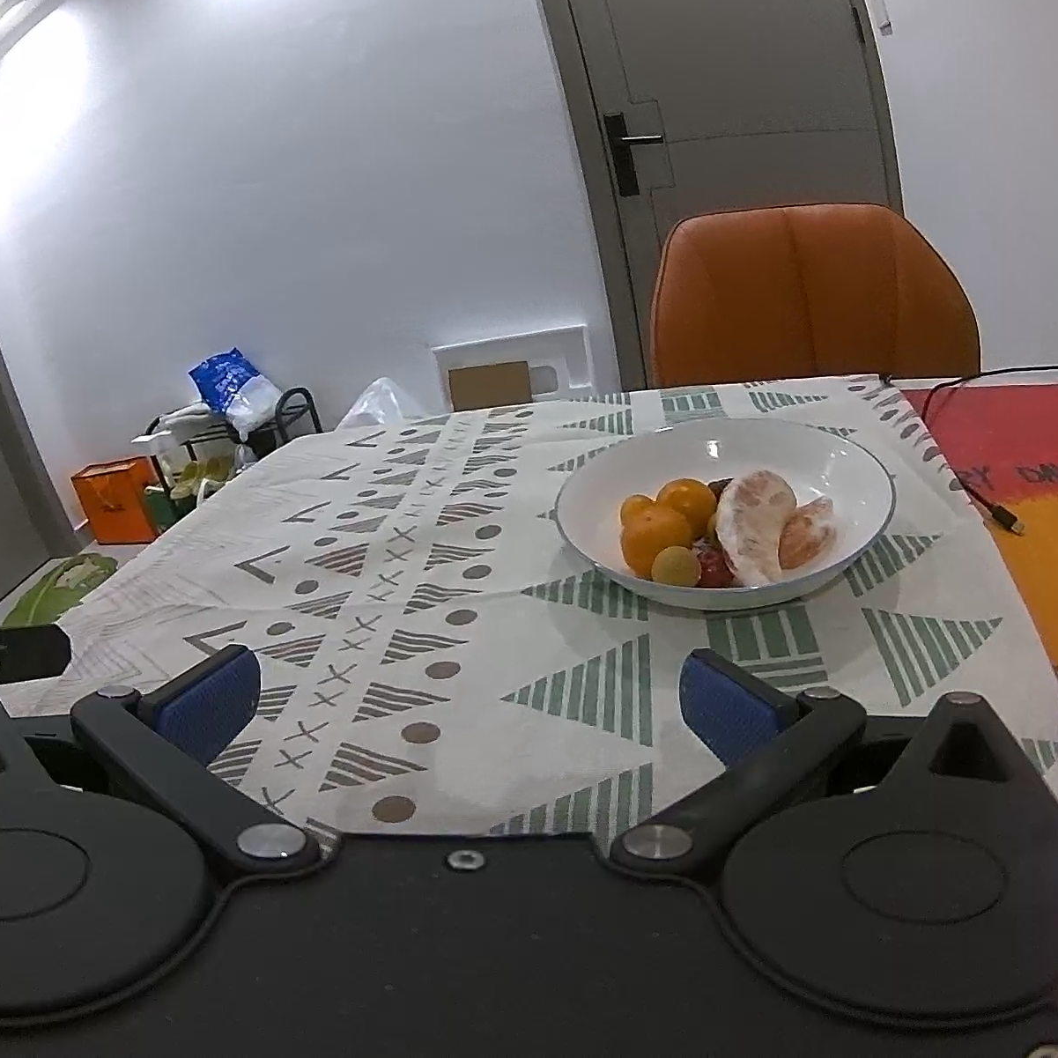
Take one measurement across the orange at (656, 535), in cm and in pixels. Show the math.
Real size ≈ 4.0 cm
Endpoints: (626, 561), (682, 514)
Size in the image = sqrt((682 - 626)^2 + (561 - 514)^2) = 73 px
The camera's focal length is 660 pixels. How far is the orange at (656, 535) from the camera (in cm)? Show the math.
Distance from the camera = focal length * real size / size in the image = 660 * 4.0 / 73 = 36.2 cm
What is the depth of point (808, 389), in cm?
55.7
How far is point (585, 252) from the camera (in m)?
1.70
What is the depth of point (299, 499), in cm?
59.9
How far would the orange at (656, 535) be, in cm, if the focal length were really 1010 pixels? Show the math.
Distance from the camera = focal length * real size / size in the image = 1010 * 4.0 / 73 = 55.3 cm
